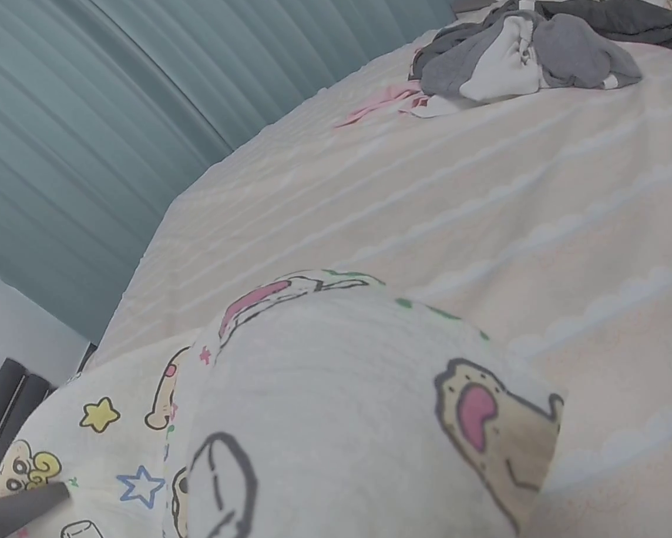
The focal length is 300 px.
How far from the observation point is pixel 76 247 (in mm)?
1365

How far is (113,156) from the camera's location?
4.041ft

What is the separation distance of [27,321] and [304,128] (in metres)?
2.010

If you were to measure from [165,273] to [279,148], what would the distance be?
1.458ft

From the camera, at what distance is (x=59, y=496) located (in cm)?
8.5

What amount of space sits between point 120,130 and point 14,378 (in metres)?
1.544

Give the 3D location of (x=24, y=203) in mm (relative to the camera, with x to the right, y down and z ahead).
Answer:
(-1640, -486, 1121)

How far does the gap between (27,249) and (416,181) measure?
2.065 m

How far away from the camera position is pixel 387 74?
2.678 feet

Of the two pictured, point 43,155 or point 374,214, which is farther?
point 43,155

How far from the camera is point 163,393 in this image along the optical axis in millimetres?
180

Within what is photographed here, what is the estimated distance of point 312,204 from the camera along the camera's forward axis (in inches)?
17.92

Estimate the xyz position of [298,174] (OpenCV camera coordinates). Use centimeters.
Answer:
(-6.4, -17.4, 56.5)

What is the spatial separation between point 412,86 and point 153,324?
2.222ft

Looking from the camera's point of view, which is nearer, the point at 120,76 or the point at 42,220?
the point at 120,76

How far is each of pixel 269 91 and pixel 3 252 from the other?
1.799 meters

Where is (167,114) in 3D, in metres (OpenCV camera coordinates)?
(-0.715, -0.754, 1.221)

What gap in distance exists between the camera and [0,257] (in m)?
1.154

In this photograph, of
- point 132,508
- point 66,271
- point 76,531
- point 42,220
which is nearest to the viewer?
point 76,531

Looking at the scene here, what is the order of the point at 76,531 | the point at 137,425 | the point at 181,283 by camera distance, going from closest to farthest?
the point at 76,531
the point at 137,425
the point at 181,283

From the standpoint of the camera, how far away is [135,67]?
1.069 metres

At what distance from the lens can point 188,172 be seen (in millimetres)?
1389

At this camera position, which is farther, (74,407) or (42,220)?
(42,220)
